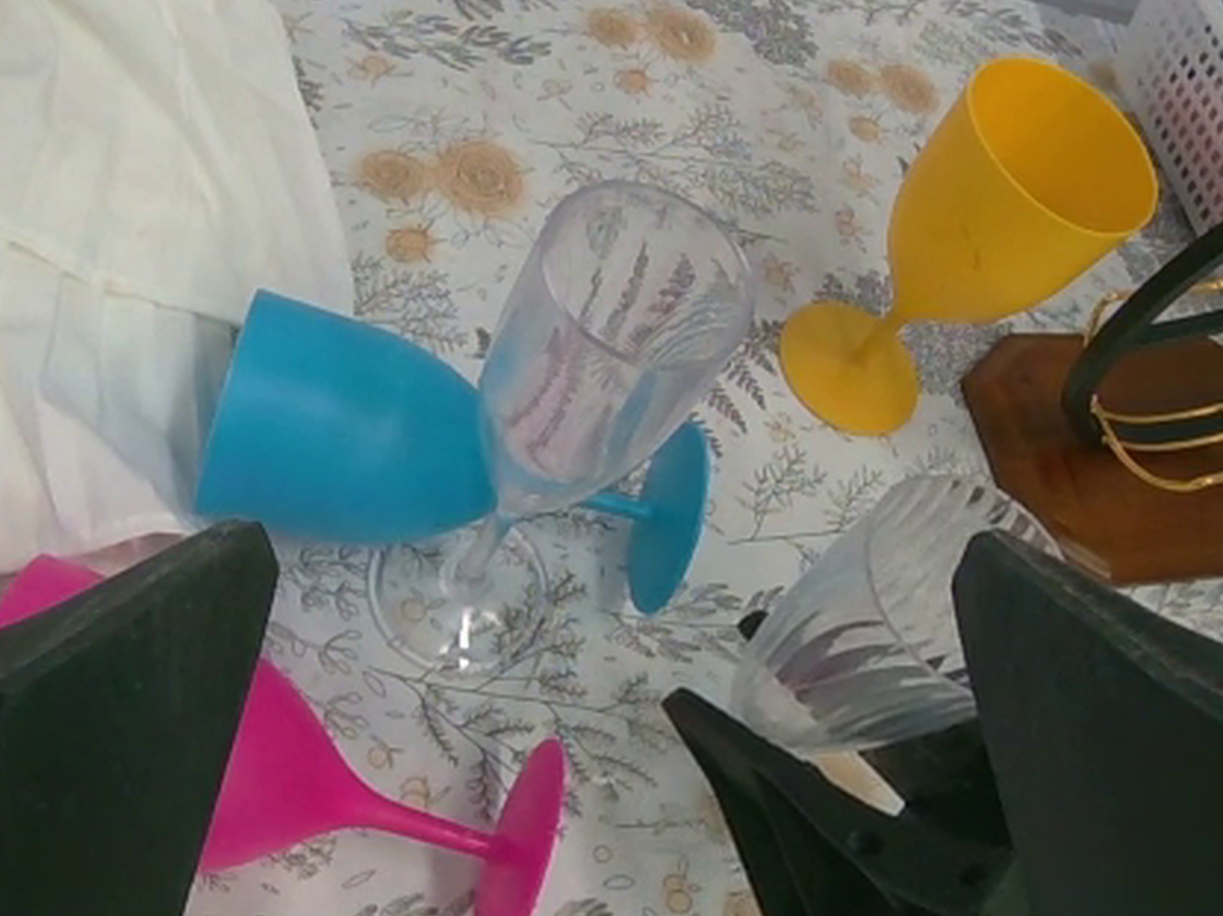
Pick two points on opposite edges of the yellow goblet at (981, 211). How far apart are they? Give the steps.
Physical size ~ 18.1 cm
Endpoints: (786, 373), (1111, 105)
Apparent size = sqrt((1111 - 786)**2 + (373 - 105)**2) = 421 px
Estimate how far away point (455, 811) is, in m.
0.39
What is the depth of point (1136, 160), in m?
0.44
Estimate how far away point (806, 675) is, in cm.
29.2
